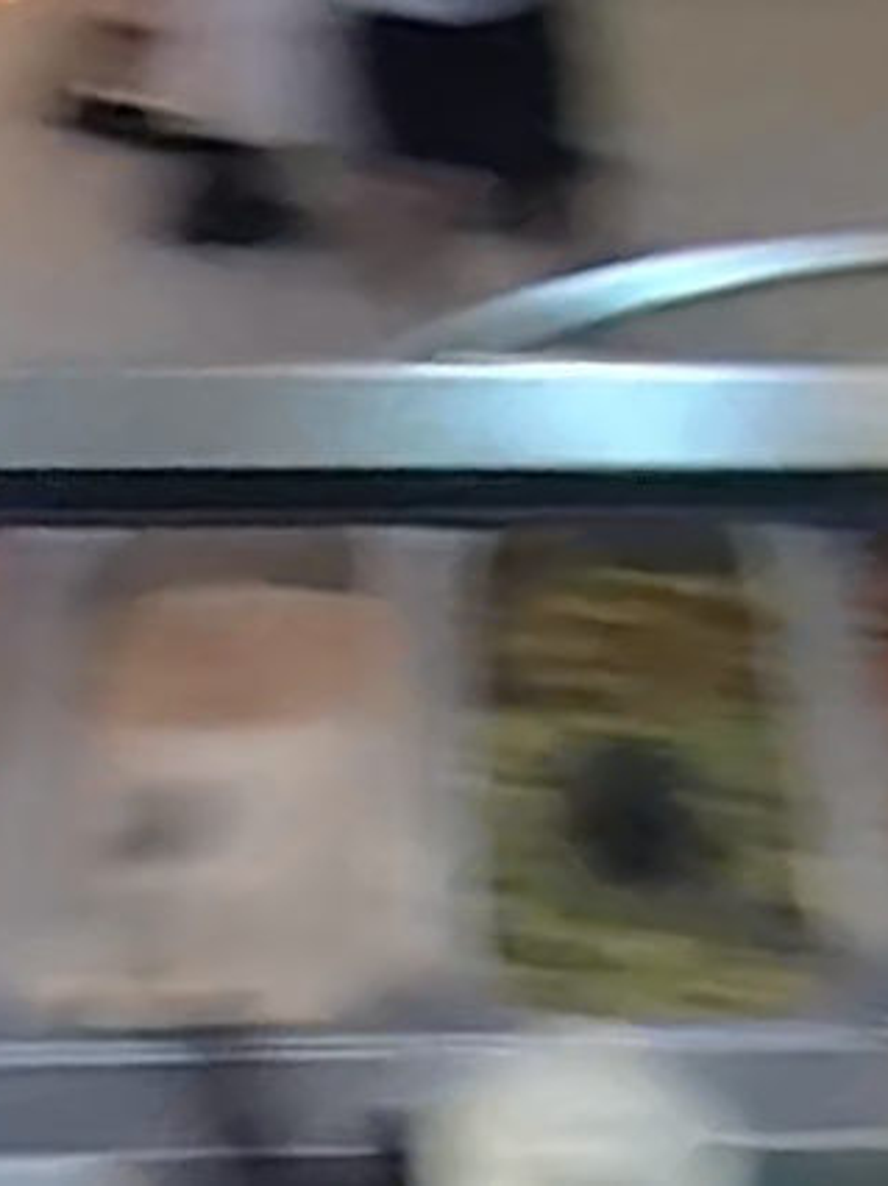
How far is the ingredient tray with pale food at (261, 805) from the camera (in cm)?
92.0
